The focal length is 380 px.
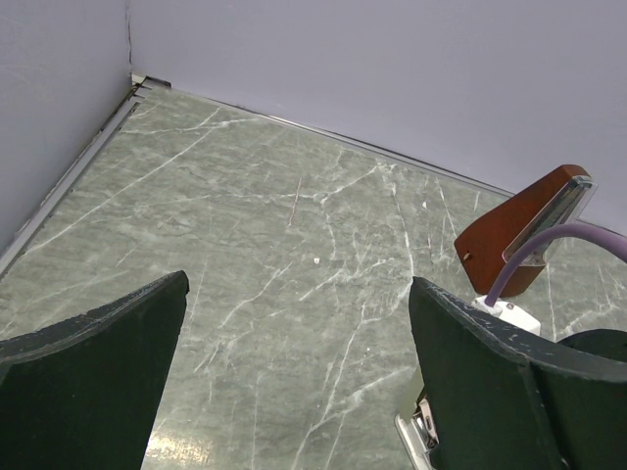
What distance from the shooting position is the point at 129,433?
10.4 cm

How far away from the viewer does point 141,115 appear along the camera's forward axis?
1.968ft

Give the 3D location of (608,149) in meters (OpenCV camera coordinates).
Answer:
(0.539, -0.160, 0.689)

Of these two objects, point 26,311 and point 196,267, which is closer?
point 26,311

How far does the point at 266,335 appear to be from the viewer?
0.438 m

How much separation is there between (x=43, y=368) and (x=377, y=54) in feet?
2.126

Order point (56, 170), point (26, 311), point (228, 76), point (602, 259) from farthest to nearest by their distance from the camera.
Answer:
point (602, 259), point (228, 76), point (56, 170), point (26, 311)

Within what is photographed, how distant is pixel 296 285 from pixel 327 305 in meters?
0.047

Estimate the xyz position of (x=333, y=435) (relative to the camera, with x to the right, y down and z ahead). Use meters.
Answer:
(0.022, 0.204, 0.393)

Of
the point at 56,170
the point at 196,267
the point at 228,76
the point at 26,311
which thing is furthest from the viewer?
the point at 228,76

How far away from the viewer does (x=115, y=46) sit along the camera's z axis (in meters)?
0.583

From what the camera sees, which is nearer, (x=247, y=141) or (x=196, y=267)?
(x=196, y=267)

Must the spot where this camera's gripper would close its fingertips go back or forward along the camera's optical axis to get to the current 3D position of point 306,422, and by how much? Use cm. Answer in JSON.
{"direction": "forward", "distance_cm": 24.4}

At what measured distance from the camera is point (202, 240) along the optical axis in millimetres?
491

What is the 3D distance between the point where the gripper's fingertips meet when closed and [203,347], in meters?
0.300

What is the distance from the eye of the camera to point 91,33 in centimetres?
50.9

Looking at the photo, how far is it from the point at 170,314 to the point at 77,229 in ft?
1.286

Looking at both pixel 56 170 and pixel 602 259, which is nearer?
pixel 56 170

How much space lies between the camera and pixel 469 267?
23.07 inches

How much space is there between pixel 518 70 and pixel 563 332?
0.417 metres

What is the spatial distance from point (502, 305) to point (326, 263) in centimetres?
25.6

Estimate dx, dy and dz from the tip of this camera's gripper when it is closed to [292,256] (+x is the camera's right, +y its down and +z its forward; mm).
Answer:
(-21, 7, 368)

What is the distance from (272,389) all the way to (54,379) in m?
0.356

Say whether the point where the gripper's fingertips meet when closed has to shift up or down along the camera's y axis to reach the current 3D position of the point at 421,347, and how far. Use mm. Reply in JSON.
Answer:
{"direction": "down", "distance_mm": 20}

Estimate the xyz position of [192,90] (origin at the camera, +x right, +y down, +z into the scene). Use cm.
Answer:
(-21.6, -26.5, 68.9)

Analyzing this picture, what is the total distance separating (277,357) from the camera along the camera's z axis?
16.76 inches

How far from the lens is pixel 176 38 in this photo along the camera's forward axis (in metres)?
0.623
